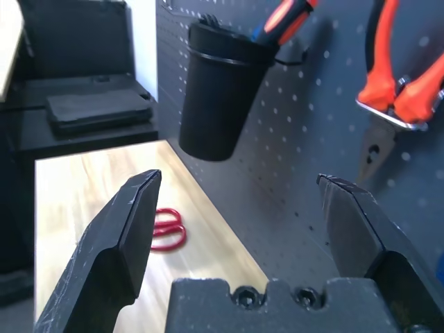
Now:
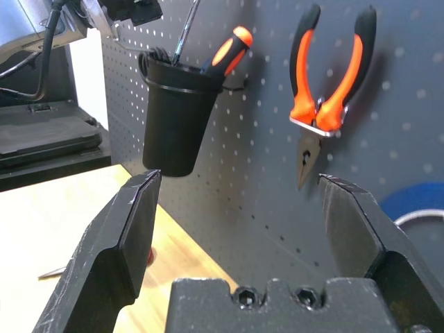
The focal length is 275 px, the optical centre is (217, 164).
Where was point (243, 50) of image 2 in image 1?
[304, 13]
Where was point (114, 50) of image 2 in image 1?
[167, 20]
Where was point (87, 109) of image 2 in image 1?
[143, 84]
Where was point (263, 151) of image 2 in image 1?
[317, 140]
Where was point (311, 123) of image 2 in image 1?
[387, 110]
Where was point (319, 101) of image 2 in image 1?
[401, 81]
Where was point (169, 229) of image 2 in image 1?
[206, 212]
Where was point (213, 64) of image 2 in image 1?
[265, 30]
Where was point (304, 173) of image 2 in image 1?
[368, 173]
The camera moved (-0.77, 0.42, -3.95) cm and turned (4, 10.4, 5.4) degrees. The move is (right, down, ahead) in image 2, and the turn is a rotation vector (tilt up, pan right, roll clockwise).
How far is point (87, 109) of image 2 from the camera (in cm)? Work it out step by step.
In image 1: (143, 84)
Lens distortion: small
Without the rotation = (143, 84) rotated by (-4, -10.4, -5.4) degrees = (81, 110)
Parallax in x = 81 - 87 = -6 px, too small to triangulate
Depth by eye ~ 130.4 cm
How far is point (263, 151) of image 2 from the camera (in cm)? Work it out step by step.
In image 1: (317, 140)
Lens distortion: small
Without the rotation = (317, 140) rotated by (-4, -10.4, -5.4) degrees = (262, 153)
Parallax in y = 153 - 151 = 2 px, too small to triangulate
Depth by eye ~ 32.5 cm
